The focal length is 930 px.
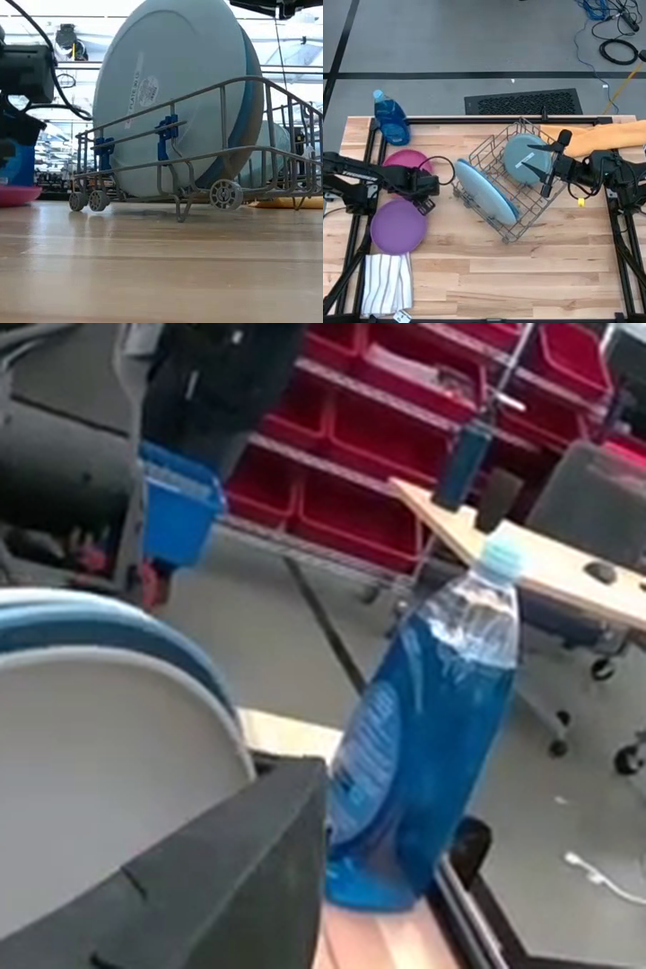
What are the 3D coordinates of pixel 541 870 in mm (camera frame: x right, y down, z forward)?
(631, 644, 2603)

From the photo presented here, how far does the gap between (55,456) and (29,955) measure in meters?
0.372

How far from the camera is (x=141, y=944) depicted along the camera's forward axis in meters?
0.063

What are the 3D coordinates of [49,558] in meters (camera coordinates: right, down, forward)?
(-0.112, -0.036, 0.395)

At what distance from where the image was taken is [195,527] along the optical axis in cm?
259.1

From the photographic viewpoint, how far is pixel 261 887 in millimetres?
80

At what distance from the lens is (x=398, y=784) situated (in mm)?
631

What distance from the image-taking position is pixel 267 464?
140.46 inches

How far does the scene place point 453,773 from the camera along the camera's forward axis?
63.1 centimetres

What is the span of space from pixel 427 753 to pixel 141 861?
1.829 ft

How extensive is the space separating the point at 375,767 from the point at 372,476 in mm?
3046

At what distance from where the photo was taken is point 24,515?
16.25 inches

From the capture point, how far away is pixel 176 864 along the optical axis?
75mm

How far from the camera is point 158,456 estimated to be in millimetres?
2728

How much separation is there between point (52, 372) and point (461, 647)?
310 millimetres

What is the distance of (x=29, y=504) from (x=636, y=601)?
7.953 ft

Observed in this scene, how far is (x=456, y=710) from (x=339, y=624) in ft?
10.292

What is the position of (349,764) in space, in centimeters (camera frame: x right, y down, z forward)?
(2.1, 8.4, 65.5)
